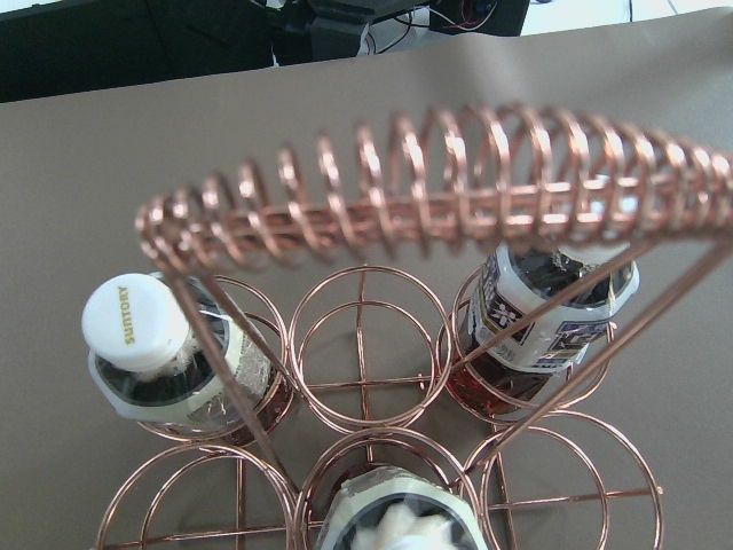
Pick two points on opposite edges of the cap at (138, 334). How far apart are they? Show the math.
Actual size: about 3.4 cm
Opposite edges: (109, 281), (156, 367)
Size in pixels = sqrt((156 - 109)^2 + (367 - 281)^2) = 98 px
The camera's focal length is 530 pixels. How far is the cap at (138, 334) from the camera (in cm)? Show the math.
Distance from the camera = focal length * actual size / size in pixels = 530 * 3.4 / 98 = 18.4 cm
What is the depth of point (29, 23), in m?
0.463
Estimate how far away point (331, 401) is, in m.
0.377
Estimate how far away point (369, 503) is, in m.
0.192
